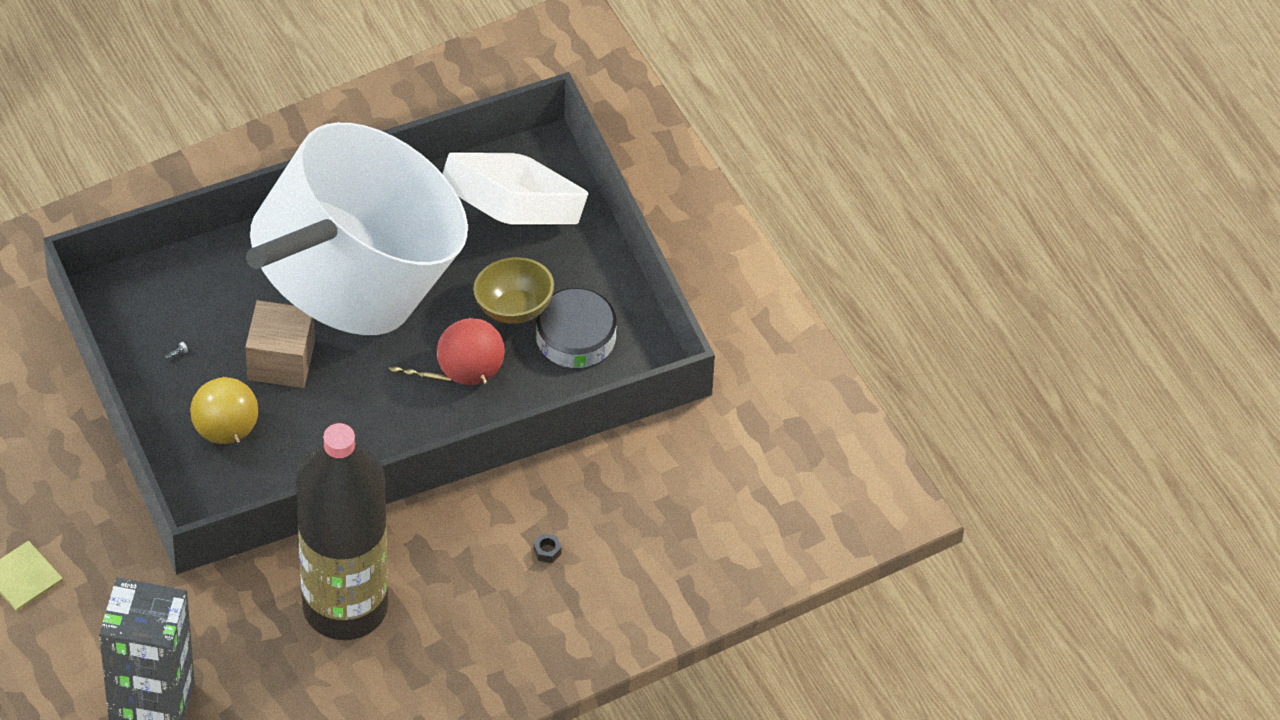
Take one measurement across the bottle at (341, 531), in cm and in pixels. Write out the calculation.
True size ≈ 8.6 cm
Edge pixels: (299, 533), (386, 530)
Size in pixels = √((386 - 299)² + (533 - 530)²) = 87 px
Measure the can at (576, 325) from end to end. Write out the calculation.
True size ≈ 8.8 cm
Edge pixels: (576, 288), (576, 367)
Size in pixels = 367 - 288 = 79 px
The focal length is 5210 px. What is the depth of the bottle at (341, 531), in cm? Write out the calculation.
Distance from the camera = focal length · true size / size in pixels = 5210 · 8.6 / 87 = 515.0 cm
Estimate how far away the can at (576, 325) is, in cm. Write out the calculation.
Distance from the camera = focal length · true size / size in pixels = 5210 · 8.8 / 79 = 580.4 cm
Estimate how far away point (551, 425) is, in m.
5.42
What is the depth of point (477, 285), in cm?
550.6
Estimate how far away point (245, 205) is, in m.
5.58
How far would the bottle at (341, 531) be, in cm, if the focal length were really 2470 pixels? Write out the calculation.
Distance from the camera = focal length · true size / size in pixels = 2470 · 8.6 / 87 = 244.2 cm
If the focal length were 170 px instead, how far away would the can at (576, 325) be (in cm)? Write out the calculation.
Distance from the camera = focal length · true size / size in pixels = 170 · 8.8 / 79 = 18.9 cm
